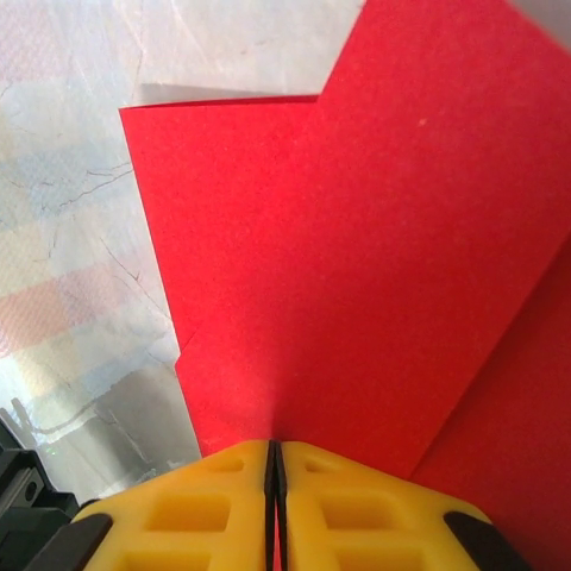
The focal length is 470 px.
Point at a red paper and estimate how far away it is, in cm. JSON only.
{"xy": [458, 145], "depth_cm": 4.6}
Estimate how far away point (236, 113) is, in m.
0.07
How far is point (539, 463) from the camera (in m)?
0.05
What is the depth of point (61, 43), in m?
0.10
